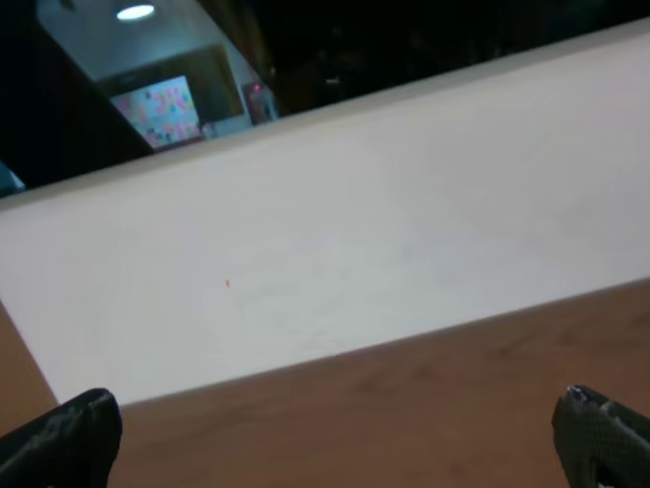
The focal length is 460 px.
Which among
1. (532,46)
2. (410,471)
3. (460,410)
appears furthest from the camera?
(532,46)

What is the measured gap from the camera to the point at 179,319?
743mm

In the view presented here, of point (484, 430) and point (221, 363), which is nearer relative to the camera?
point (484, 430)

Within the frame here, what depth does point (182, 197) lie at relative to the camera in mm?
680

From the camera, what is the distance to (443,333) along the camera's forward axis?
2.378ft

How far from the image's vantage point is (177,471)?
597 millimetres

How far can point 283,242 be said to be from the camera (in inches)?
27.61

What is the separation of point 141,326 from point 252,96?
401mm

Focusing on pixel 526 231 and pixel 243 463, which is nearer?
pixel 243 463

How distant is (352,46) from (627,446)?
26.04 inches

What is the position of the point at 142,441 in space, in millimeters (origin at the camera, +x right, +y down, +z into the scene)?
(-267, 291, 680)

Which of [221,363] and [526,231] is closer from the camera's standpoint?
[526,231]

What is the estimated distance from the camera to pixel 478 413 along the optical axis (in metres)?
0.544

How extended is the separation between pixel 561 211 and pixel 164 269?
2.000 feet

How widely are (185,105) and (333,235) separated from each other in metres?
0.286

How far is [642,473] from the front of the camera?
68mm

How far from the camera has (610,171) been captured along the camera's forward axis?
2.179 ft

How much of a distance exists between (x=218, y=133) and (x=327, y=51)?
0.648 ft

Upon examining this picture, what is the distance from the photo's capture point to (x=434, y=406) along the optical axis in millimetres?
579

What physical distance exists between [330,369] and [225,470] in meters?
0.214

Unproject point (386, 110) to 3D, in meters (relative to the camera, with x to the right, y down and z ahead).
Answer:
(0.085, -0.185, 0.641)

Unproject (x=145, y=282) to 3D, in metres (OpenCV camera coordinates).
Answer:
(-0.277, 0.060, 0.722)

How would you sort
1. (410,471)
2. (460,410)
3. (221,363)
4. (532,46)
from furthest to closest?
(221,363) > (532,46) > (460,410) > (410,471)
